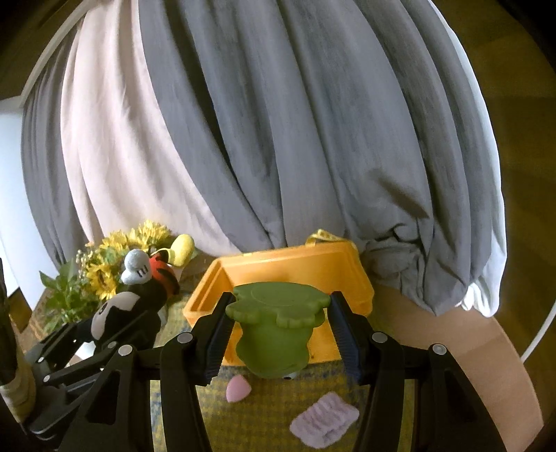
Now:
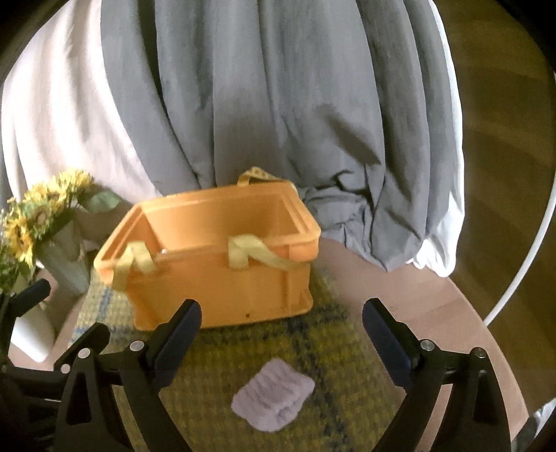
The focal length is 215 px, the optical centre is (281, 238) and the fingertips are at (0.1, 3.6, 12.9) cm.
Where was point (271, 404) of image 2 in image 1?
[321, 427]
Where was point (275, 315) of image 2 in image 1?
[335, 357]
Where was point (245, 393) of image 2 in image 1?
[302, 417]
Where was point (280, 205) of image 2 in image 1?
[342, 262]
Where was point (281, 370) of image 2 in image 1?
[334, 401]
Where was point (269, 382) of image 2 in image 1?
[323, 410]
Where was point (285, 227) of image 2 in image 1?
[345, 283]
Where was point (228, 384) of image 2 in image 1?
[289, 410]
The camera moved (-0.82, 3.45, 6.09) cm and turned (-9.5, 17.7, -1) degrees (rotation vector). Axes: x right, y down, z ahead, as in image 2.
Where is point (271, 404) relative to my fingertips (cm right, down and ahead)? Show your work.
In image 1: (321, 427)
Lens distortion: too large to triangulate
Depth ≈ 16.6 cm
Right of the camera ≈ -1.0 cm
Down from the camera ≈ 16.4 cm
From the fingertips = (right, down, depth) - fingertips = (-1.0, 16.4, 16.6) - (0.1, 3.6, 12.9) = (-1.1, 12.8, 3.7) cm
Would closing now pinch that exact spot? no
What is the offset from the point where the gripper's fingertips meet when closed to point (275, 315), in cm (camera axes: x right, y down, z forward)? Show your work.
In image 1: (335, 357)
Lens distortion: too large to triangulate
Depth ≈ 29.5 cm
Right of the camera ≈ -0.9 cm
Down from the camera ≈ 10.9 cm
From the fingertips = (right, down, depth) - fingertips = (-0.9, 10.9, 29.5) - (0.1, 3.6, 12.9) = (-1.0, 7.3, 16.6) cm
Would closing now pinch that exact spot? no
